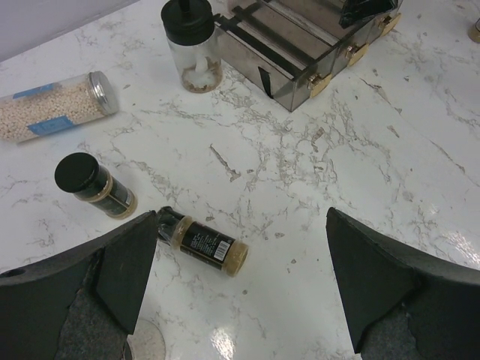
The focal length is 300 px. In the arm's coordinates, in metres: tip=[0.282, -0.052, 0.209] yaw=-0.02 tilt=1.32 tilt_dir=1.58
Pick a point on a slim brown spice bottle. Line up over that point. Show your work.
Slim brown spice bottle: pixel (203, 241)
Spot straight below the gripper: (258, 274)
Error right in the picture: about -0.056 m
Error up in the picture: about 0.028 m
Picture right, in the arm's axes = (cos(yaw), sin(yaw)) = (cos(-0.02), sin(-0.02)) = (1.000, -0.020)
Picture up, in the arm's axes = (-sin(yaw), cos(yaw)) = (0.020, 1.000)
Move = error right * picture right + error up * picture up = -0.056 * (1.000, -0.020) + 0.028 * (0.020, 1.000) = (-0.055, 0.029) m
New position = tip + move = (0.282, -0.052) + (-0.055, 0.029) = (0.227, -0.023) m
Length of the move = sqrt((-0.055)^2 + 0.029^2) = 0.062 m
Lined up already (within 0.02 m)? 0.062 >= 0.02, so no
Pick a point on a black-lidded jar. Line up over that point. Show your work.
Black-lidded jar: pixel (191, 41)
Spot straight below the gripper: (258, 274)
Error right in the picture: about -0.070 m
Error up in the picture: about 0.252 m
Picture right, in the arm's axes = (cos(yaw), sin(yaw)) = (cos(-0.02), sin(-0.02)) = (1.000, -0.020)
Picture up, in the arm's axes = (-sin(yaw), cos(yaw)) = (0.020, 1.000)
Move = error right * picture right + error up * picture up = -0.070 * (1.000, -0.020) + 0.252 * (0.020, 1.000) = (-0.065, 0.253) m
New position = tip + move = (0.282, -0.052) + (-0.065, 0.253) = (0.217, 0.201) m
Length of the move = sqrt((-0.065)^2 + 0.253^2) = 0.261 m
Lined up already (within 0.02 m)? 0.261 >= 0.02, so no
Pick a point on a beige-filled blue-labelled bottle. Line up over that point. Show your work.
Beige-filled blue-labelled bottle: pixel (52, 112)
Spot straight below the gripper: (258, 274)
Error right in the picture: about -0.262 m
Error up in the picture: about 0.197 m
Picture right, in the arm's axes = (cos(yaw), sin(yaw)) = (cos(-0.02), sin(-0.02)) = (1.000, -0.020)
Picture up, in the arm's axes = (-sin(yaw), cos(yaw)) = (0.020, 1.000)
Move = error right * picture right + error up * picture up = -0.262 * (1.000, -0.020) + 0.197 * (0.020, 1.000) = (-0.258, 0.202) m
New position = tip + move = (0.282, -0.052) + (-0.258, 0.202) = (0.024, 0.150) m
Length of the move = sqrt((-0.258)^2 + 0.202^2) = 0.328 m
Lined up already (within 0.02 m)? 0.328 >= 0.02, so no
